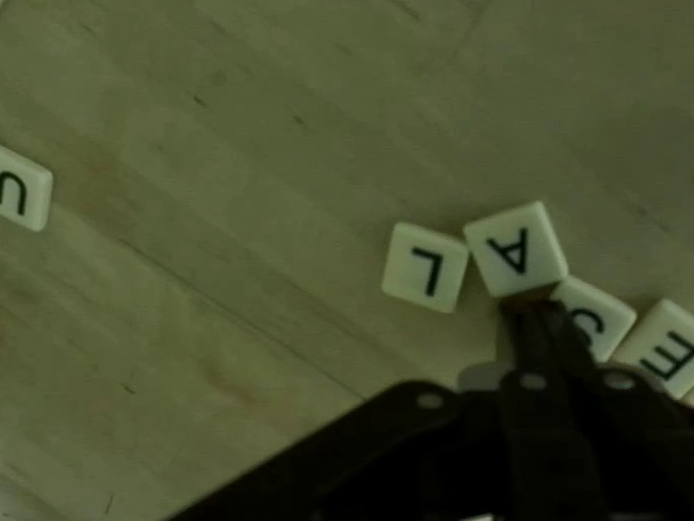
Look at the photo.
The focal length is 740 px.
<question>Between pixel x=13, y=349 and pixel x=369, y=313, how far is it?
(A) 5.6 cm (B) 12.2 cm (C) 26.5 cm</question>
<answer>B</answer>
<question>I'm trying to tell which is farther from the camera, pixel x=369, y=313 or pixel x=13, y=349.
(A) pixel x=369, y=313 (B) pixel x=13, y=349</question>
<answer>B</answer>
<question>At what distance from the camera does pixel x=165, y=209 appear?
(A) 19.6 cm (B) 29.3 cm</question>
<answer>A</answer>
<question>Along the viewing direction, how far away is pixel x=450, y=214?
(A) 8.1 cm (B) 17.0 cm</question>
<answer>B</answer>
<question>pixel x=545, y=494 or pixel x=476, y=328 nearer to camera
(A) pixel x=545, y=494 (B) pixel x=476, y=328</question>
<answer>A</answer>
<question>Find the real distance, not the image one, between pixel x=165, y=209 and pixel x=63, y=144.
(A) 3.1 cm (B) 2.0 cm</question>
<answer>A</answer>
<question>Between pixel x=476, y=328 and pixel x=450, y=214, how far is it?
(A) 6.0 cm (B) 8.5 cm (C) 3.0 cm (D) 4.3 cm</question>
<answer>C</answer>
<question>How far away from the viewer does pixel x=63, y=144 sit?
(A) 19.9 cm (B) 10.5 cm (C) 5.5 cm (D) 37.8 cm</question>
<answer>A</answer>
